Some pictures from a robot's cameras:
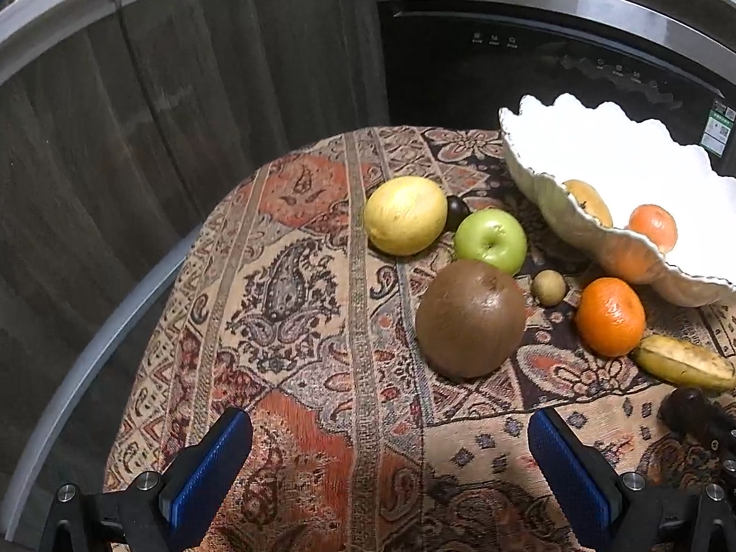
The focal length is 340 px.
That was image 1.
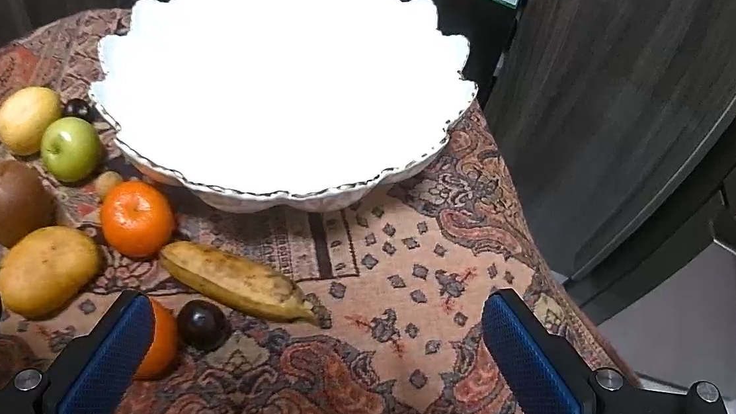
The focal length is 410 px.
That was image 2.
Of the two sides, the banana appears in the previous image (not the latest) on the right.
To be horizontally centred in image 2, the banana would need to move right.
